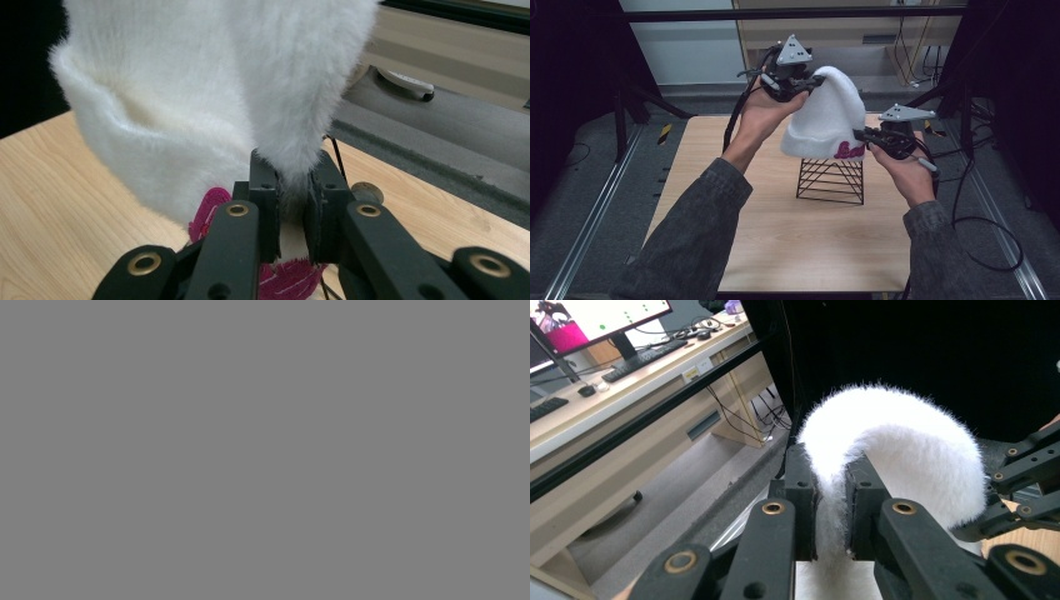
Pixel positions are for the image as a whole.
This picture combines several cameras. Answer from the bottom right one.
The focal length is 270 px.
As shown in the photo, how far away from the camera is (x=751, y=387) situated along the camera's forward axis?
5.485 ft

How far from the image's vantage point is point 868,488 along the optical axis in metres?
0.078

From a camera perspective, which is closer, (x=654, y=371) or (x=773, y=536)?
(x=773, y=536)

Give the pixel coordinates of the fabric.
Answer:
(880, 444)

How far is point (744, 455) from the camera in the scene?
5.845 feet

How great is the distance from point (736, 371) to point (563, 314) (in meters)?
0.798

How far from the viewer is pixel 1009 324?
956 mm

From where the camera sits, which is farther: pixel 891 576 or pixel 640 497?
pixel 640 497

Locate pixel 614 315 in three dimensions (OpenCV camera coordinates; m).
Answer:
(-0.896, -0.667, 1.331)

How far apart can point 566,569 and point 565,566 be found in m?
0.021

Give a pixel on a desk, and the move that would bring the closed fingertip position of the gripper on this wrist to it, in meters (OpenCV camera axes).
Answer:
[605,394], offset (-0.800, -0.240, 1.008)

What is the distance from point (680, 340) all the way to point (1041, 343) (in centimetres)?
159.6

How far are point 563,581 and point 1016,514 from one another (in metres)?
1.541

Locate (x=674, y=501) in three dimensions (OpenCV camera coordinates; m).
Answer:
(-0.721, 0.308, 1.613)

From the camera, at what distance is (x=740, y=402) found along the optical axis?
1.620m

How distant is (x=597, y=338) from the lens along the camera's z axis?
51.50 inches

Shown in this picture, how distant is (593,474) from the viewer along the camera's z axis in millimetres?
1112

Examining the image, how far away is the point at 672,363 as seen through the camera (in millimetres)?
1249

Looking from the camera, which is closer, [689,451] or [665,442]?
[665,442]
